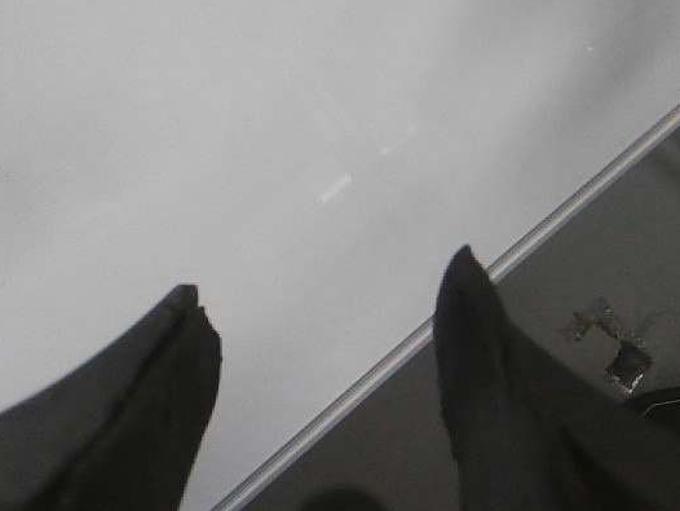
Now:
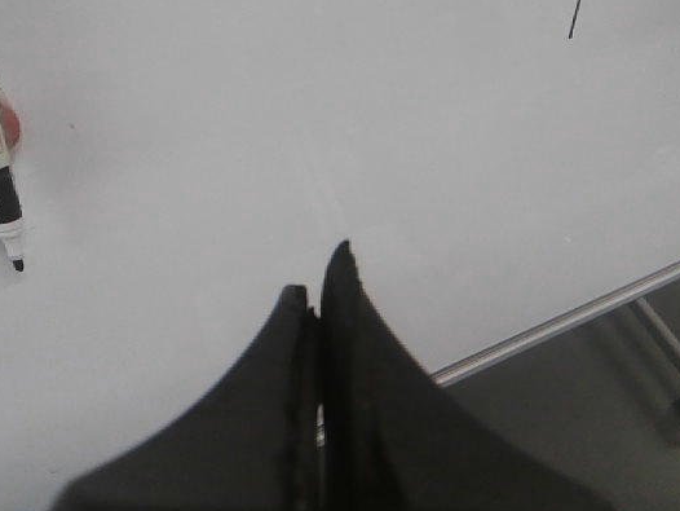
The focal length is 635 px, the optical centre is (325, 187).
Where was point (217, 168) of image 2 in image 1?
[169, 156]
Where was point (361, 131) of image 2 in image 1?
[315, 59]
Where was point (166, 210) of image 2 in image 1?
[129, 218]
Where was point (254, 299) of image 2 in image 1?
[261, 273]
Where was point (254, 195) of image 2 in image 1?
[220, 170]
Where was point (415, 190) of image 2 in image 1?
[398, 103]
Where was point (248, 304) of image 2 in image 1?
[257, 280]
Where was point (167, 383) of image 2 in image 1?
hidden
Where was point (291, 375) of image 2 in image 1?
on the gripper
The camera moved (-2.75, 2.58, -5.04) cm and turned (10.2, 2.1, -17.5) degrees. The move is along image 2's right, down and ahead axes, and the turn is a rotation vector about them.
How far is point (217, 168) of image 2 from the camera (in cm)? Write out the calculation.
Match in image 1: (169, 156)
Lens distortion: small
Corrected for the turn = (169, 156) rotated by (-10.2, -2.1, 17.5) degrees = (144, 218)
Disparity in x = 144 − 217 = -73 px
Pixels from centre = 144 − 325 = -181 px
Depth = (focal length × move right − pixels from centre × move ahead) ÷ disparity = (635 × (-2.75) − (-181) × (-5.04)) ÷ (-73) = (-1746.25 − 912.24) ÷ (-73) = -2658.49 ÷ (-73) = 36.4 cm
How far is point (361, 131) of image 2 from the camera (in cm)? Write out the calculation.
Match in image 1: (315, 59)
Lens distortion: small
Corrected for the turn = (315, 59) rotated by (-10.2, -2.1, 17.5) degrees = (314, 171)
Disparity in x = 314 − 361 = -47 px
Pixels from centre = 314 − 325 = -11 px
Depth = (focal length × move right − pixels from centre × move ahead) ÷ disparity = (635 × (-2.75) − (-11) × (-5.04)) ÷ (-47) = (-1746.25 − 55.44) ÷ (-47) = -1801.69 ÷ (-47) = 38.3 cm
